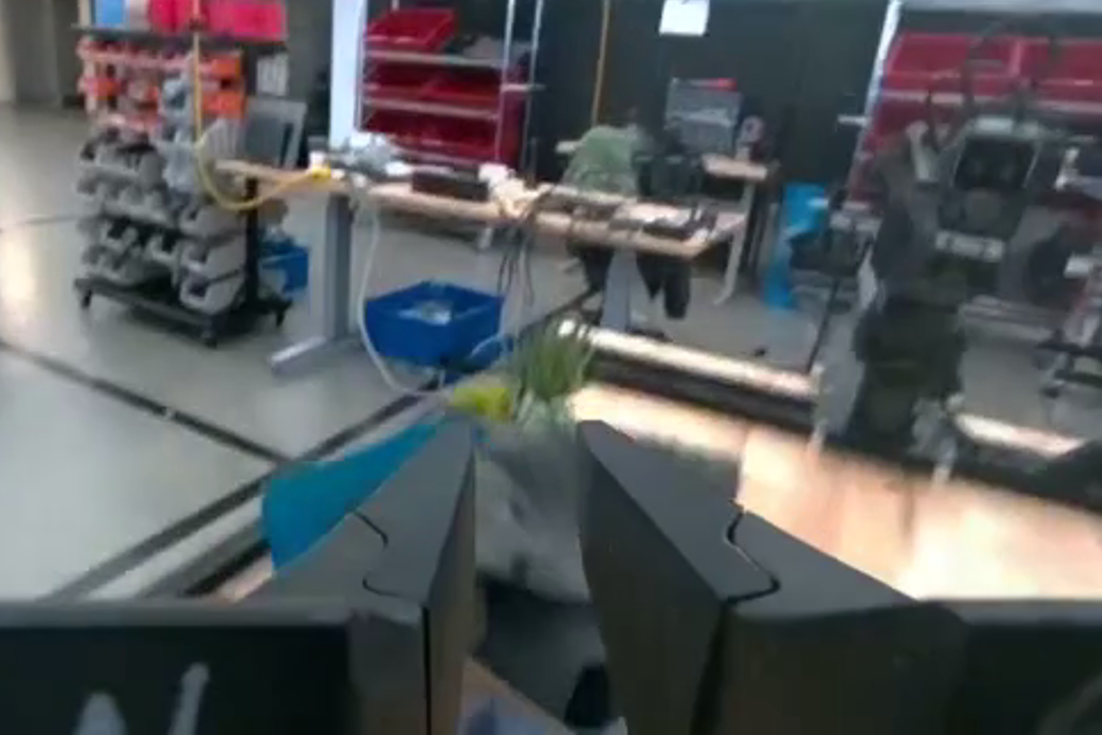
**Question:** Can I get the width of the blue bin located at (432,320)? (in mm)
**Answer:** I'd estimate 595 mm.

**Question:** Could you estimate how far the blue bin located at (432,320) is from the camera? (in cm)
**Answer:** That's 323.4 cm.

